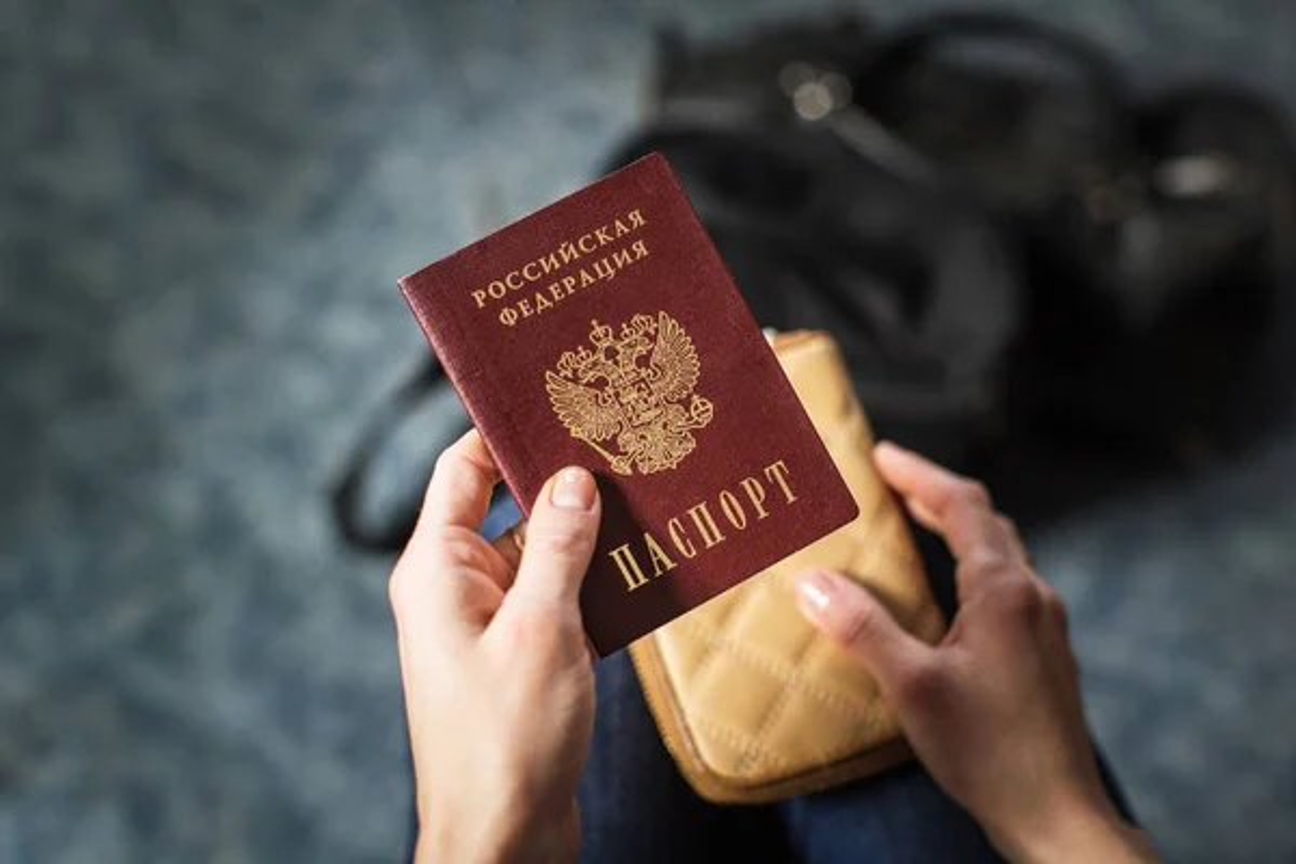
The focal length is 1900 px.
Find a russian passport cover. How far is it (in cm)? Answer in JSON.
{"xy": [633, 396], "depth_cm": 56.7}
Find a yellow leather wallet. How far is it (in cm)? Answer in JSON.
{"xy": [765, 649], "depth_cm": 68.8}
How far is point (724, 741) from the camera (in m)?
0.69
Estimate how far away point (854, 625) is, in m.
0.68
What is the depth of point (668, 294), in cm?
57.1
